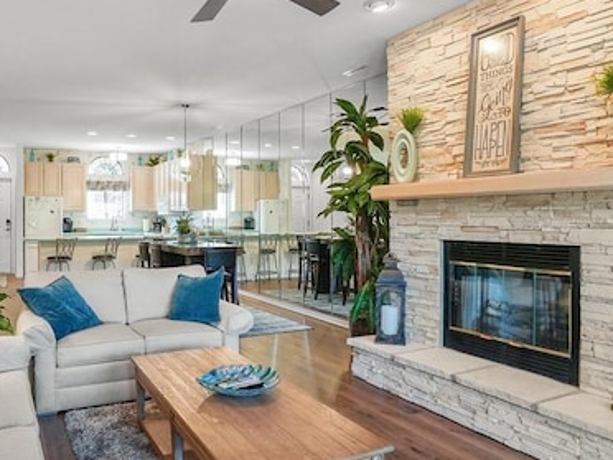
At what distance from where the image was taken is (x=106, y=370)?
3.30 m

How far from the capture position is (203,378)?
2.48m

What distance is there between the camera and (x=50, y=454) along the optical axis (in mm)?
2641

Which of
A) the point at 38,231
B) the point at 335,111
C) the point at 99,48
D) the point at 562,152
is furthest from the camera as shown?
the point at 38,231

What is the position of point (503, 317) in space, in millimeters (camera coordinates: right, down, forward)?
(1267, 567, 3591)

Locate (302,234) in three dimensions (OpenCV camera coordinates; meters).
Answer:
(-0.10, 0.07, 7.78)

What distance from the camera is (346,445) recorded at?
6.43ft

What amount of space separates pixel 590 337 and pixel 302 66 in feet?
10.8

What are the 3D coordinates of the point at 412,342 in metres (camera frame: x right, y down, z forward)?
(0.79, 0.85, 4.11)

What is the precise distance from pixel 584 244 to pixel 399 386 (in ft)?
4.93

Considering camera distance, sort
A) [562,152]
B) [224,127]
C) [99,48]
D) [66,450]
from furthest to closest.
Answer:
[224,127]
[99,48]
[562,152]
[66,450]

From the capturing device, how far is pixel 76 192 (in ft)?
33.4

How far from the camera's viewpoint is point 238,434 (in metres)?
2.00

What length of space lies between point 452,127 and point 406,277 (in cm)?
121

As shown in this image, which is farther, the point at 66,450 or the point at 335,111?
the point at 335,111

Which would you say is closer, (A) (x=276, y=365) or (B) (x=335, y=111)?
(A) (x=276, y=365)

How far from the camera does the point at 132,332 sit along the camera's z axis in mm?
3546

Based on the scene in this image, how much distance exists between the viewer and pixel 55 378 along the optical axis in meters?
3.14

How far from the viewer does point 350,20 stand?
3.82m

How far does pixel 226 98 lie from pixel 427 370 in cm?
409

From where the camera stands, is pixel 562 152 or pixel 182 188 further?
pixel 182 188

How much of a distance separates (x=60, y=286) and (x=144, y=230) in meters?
7.84

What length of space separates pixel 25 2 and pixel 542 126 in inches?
133
